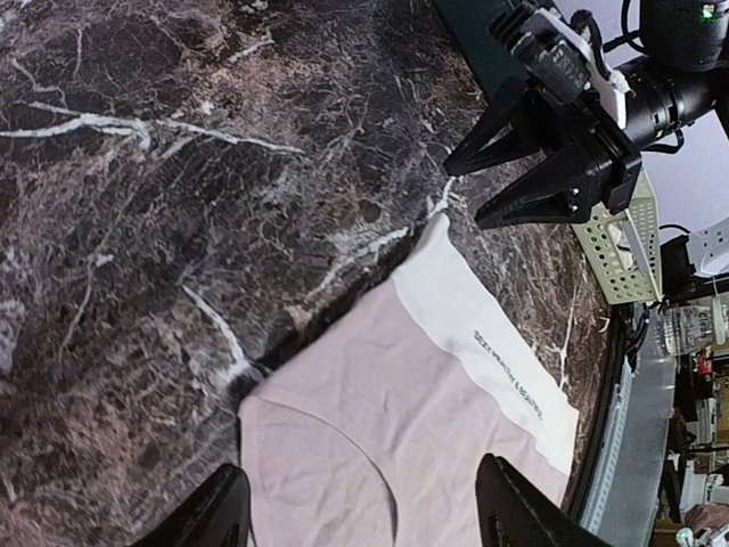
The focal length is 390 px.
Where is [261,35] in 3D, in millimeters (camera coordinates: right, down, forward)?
(-62, -160, 223)

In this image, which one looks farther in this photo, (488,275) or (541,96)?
(488,275)

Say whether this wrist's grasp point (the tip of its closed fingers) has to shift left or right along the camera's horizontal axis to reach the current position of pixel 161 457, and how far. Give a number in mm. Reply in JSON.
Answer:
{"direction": "left", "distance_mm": 86}

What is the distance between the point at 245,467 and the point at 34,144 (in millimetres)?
183

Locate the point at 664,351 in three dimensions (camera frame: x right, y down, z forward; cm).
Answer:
(73.2, 18.0, 71.0)

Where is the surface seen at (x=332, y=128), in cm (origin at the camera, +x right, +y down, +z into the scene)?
(-1.5, -9.5, 24.0)

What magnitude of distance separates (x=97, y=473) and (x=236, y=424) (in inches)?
2.72

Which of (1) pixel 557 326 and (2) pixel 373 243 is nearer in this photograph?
(2) pixel 373 243

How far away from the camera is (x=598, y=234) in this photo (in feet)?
1.385

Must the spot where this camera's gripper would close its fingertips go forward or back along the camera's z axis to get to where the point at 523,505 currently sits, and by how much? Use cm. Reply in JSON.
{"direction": "back", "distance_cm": 2.8}

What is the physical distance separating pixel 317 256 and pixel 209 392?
0.093 metres

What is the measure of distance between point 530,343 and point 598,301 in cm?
21.9

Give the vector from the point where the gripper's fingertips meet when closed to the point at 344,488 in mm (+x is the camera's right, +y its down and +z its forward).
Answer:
(-8, 61, 98)

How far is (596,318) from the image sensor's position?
443 millimetres

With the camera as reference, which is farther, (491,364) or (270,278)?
(491,364)

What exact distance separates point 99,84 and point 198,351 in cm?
14.6

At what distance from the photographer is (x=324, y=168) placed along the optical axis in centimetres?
22.9

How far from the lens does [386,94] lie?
282mm

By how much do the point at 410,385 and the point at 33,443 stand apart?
0.204m

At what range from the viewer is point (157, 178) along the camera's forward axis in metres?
0.168

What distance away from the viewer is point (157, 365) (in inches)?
5.99

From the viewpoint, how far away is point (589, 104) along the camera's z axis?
0.604 feet

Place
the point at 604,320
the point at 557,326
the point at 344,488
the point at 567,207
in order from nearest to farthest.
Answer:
the point at 344,488, the point at 567,207, the point at 557,326, the point at 604,320

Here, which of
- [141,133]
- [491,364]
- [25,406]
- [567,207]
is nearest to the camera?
[25,406]

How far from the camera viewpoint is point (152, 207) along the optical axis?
0.164m

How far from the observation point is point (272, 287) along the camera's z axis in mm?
194

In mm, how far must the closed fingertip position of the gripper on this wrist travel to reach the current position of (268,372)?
101
